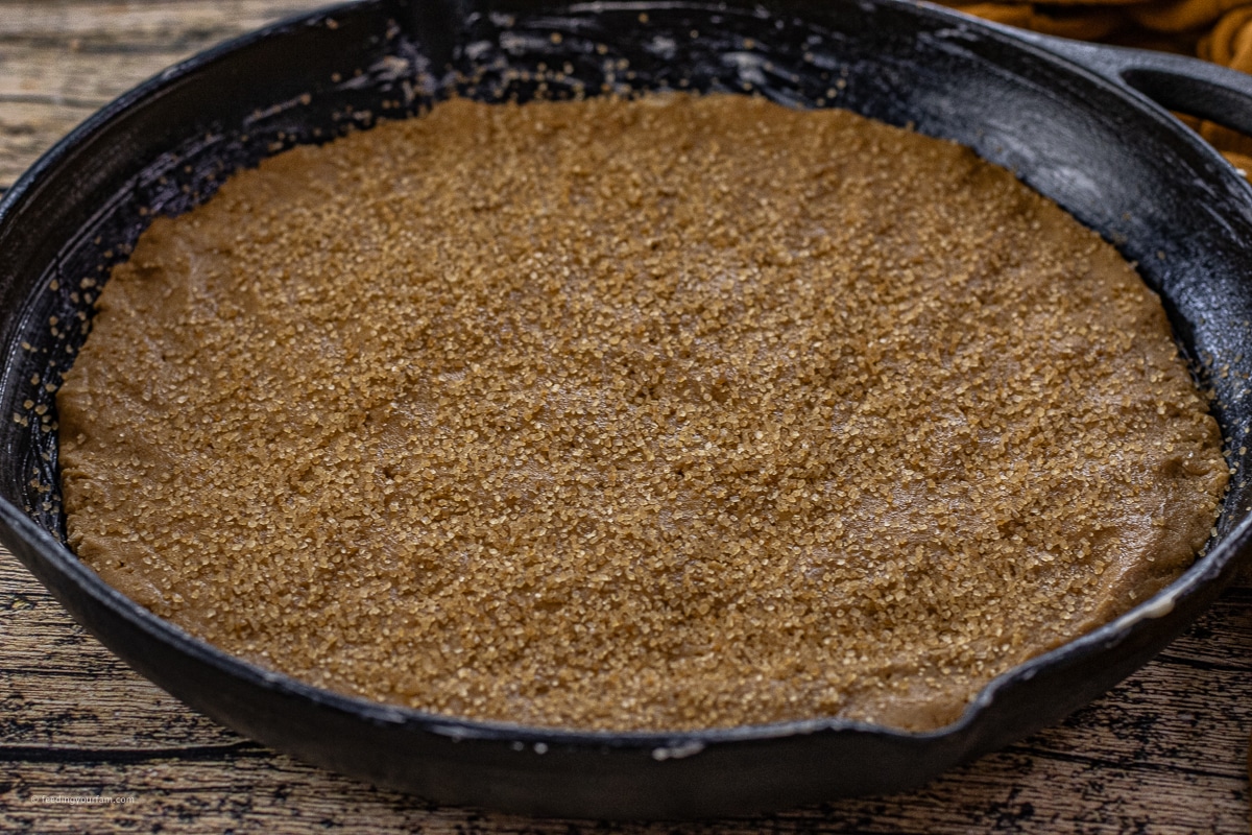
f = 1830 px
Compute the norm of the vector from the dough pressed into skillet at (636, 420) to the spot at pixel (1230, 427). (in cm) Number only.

12.4

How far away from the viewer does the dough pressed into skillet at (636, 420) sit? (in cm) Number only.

37.8

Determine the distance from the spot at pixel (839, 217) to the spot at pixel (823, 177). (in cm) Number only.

1.4

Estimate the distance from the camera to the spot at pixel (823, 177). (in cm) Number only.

43.2

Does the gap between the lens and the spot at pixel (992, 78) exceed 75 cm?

no

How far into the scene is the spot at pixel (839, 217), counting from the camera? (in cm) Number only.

42.4

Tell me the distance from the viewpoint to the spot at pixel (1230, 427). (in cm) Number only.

38.2

